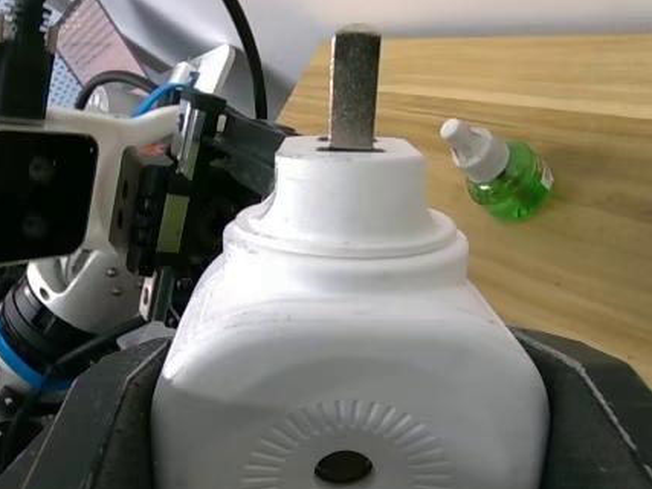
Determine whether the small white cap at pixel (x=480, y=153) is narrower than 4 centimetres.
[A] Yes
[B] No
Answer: A
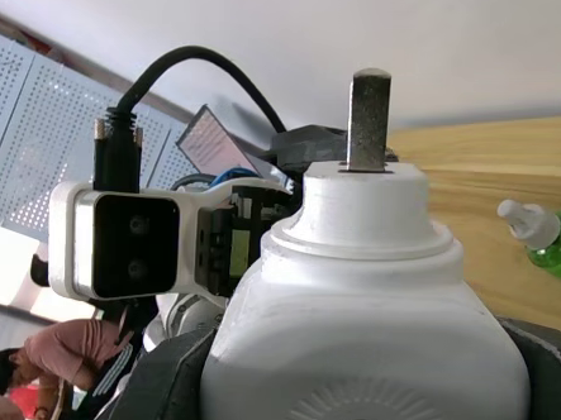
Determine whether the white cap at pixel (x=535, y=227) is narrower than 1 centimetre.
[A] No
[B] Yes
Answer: A
